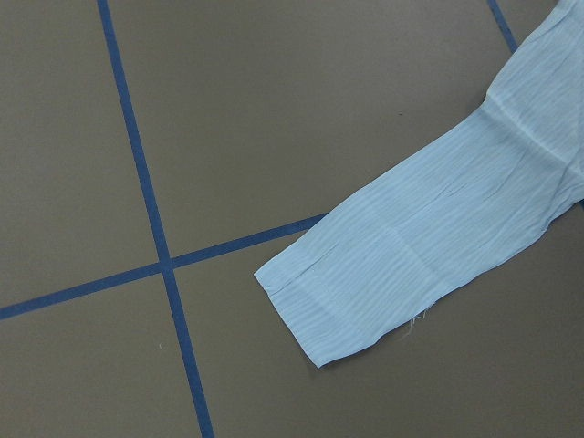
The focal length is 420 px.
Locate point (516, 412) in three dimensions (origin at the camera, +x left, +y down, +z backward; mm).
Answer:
(-192, 164, -363)

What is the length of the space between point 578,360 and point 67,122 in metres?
0.519

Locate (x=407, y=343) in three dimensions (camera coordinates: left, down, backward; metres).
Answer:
(-0.101, 0.107, -0.373)

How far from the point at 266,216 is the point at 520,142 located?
0.259 metres

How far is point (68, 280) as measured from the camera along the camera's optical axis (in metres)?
0.374

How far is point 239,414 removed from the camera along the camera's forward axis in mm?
355

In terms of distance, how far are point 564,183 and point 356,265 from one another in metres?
0.220

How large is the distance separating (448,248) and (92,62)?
0.390 metres

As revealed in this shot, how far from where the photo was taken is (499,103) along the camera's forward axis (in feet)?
1.390

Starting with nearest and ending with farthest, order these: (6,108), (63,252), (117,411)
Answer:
(117,411)
(63,252)
(6,108)

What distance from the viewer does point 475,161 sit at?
0.411 metres

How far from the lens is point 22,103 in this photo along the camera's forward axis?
0.410m

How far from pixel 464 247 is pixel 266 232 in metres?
0.183

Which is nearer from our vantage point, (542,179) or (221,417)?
(221,417)

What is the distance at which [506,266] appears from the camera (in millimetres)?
391

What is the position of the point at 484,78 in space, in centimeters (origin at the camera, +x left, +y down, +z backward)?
(-19.6, -14.6, -43.4)

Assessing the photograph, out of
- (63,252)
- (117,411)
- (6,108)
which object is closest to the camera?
(117,411)

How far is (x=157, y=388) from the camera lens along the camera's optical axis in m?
0.357

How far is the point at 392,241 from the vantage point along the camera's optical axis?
1.280 ft

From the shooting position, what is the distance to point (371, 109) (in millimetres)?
421

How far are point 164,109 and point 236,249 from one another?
157 millimetres

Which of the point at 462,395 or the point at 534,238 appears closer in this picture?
the point at 462,395
